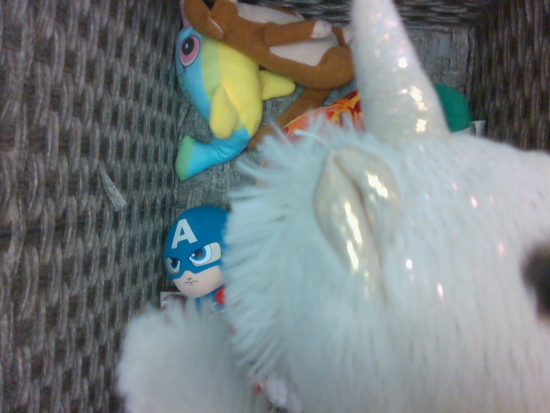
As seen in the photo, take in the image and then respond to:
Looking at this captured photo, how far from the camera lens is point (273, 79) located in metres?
0.413

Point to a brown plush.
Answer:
(275, 39)
